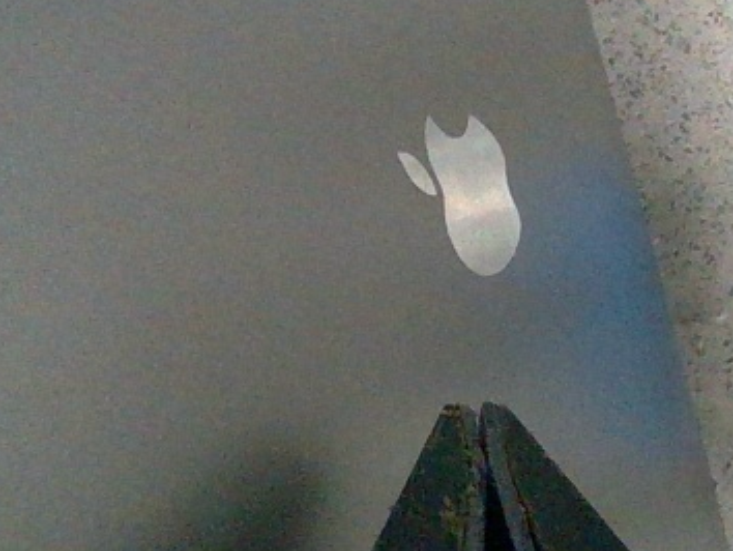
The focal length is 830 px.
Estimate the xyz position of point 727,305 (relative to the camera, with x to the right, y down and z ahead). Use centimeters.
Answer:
(11.1, 0.9, 25.1)

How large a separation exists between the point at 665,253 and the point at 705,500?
0.234ft

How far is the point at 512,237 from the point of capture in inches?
8.50

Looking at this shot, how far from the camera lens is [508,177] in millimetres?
219

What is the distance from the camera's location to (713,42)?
0.26 m

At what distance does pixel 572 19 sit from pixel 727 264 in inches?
3.53

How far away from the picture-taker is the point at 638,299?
9.03 inches

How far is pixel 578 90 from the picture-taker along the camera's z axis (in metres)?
0.23

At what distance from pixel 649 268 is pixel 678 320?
22 mm

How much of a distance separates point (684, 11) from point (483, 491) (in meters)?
0.22

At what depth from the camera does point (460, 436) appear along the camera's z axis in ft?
0.30

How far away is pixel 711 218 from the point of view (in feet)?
0.83

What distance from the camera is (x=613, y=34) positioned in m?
0.25

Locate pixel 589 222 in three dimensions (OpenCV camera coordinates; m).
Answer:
(0.062, -0.015, 0.228)

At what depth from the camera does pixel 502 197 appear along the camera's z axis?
217mm

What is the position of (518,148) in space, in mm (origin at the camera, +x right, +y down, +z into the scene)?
(41, -35, 223)
